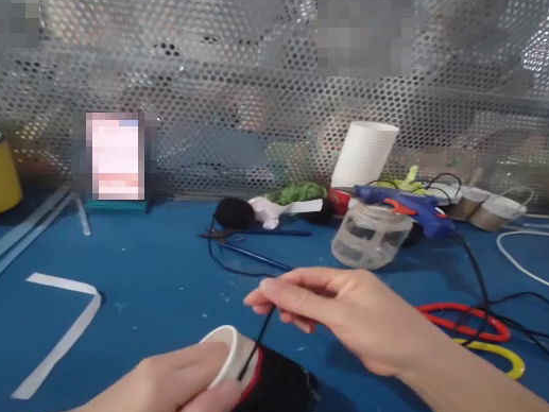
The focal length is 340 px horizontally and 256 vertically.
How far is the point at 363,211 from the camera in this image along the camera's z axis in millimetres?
422

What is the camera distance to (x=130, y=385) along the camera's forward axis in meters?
0.163

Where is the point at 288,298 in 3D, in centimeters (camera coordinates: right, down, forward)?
(0.8, 7.4, 19.8)

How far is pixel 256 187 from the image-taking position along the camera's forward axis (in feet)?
2.207

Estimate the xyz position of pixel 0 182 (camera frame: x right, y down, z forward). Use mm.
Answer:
(-372, -41, 465)

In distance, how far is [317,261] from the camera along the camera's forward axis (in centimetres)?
47.0

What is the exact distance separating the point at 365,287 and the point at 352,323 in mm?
33

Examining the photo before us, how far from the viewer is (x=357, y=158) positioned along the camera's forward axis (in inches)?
21.91

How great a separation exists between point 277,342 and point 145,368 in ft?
0.538

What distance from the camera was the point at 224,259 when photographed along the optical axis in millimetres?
439

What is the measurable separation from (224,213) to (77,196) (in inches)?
9.92

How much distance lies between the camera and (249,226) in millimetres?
528

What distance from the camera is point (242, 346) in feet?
0.623

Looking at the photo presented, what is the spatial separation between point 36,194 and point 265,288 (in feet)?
1.723

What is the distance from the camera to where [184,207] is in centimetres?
58.4

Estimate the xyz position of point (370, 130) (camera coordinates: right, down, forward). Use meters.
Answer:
(0.141, -0.144, 0.547)
